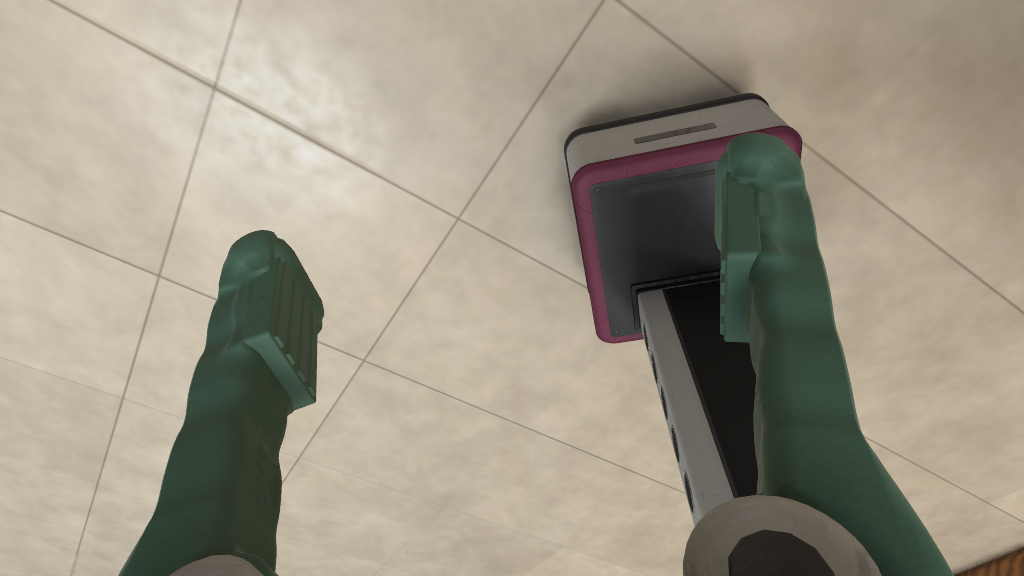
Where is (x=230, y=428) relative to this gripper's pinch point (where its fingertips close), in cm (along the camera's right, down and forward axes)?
(-4.4, 3.7, -4.6)

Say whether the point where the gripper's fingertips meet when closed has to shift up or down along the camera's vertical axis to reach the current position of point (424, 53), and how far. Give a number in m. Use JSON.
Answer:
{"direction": "up", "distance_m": 0.432}

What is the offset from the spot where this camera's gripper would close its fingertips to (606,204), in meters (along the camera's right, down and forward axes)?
(0.169, -0.133, 0.819)

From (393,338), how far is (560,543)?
1227mm

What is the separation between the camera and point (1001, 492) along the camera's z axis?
1924mm

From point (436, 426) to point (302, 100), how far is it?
1045 millimetres

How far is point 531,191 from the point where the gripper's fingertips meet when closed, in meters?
1.093

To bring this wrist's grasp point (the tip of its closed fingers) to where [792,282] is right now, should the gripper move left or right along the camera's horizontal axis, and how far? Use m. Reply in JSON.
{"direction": "right", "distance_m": 0.047}

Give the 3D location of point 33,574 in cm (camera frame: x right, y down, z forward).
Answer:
(-207.9, 124.5, 235.7)

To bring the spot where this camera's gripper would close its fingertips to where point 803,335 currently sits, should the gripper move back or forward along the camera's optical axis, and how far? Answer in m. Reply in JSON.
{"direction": "back", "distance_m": 0.057}

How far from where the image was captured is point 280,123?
111.6cm

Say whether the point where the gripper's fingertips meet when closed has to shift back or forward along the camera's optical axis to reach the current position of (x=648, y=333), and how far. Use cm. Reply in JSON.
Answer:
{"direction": "forward", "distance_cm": 83.5}

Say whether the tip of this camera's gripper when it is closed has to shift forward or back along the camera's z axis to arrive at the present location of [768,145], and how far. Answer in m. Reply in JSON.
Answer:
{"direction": "back", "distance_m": 0.025}

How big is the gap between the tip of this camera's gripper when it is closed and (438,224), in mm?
1147

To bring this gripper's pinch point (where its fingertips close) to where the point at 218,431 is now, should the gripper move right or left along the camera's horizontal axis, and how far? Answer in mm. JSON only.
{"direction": "left", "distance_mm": 45}

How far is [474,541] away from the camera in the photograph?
2158mm

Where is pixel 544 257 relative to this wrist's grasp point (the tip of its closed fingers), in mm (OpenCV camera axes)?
(82, -61, 1182)

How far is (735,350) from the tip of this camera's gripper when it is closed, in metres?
0.846

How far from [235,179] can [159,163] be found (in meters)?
0.157

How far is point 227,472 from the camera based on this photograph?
83 mm
